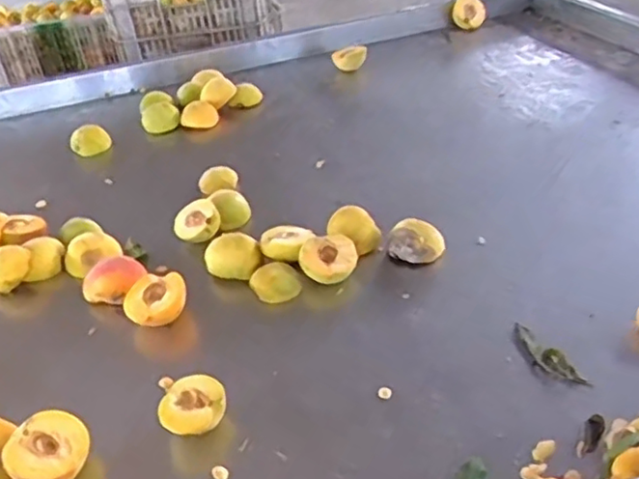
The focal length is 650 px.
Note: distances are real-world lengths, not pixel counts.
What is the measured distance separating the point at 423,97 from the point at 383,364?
0.68 meters

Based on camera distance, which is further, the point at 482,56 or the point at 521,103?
the point at 482,56

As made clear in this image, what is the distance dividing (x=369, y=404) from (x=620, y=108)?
701mm

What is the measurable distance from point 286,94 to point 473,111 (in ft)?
1.17

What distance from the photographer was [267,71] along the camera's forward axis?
1.31 metres

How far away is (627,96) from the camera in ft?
3.44

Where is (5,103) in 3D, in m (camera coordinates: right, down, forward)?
(-0.620, -0.268, 1.289)

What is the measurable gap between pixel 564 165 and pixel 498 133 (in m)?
0.15

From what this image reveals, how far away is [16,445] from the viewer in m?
0.53

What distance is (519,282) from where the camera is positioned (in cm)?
69.9

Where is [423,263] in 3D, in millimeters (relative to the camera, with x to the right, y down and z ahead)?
(118, 27, 746)

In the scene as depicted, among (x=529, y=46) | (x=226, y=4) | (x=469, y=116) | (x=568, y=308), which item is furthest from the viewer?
(x=226, y=4)

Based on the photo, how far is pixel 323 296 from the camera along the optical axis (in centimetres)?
71.7

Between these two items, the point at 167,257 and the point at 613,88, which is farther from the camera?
the point at 613,88

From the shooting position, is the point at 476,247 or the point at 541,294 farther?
the point at 476,247

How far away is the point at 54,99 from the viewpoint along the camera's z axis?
1.31 meters

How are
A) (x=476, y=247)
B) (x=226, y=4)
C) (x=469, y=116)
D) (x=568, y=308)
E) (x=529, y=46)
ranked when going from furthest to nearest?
(x=226, y=4) → (x=529, y=46) → (x=469, y=116) → (x=476, y=247) → (x=568, y=308)

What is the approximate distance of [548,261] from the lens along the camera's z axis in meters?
0.72

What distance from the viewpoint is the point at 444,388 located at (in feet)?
1.93

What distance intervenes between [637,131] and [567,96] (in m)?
0.18

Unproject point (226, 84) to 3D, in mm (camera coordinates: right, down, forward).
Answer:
(-170, -282, 1189)

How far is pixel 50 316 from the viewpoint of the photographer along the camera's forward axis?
2.466ft
